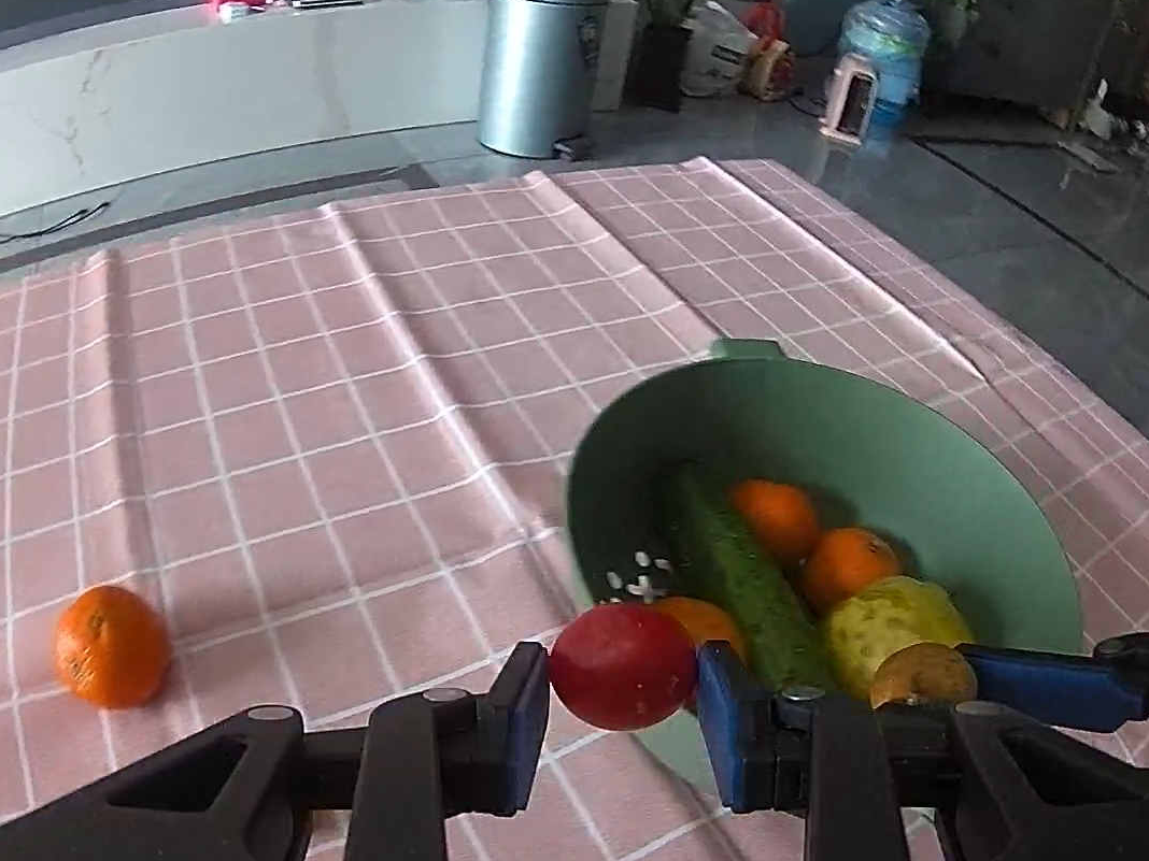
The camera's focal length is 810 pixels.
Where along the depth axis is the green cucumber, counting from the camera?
29.5 centimetres
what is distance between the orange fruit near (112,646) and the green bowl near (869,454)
32.1 centimetres
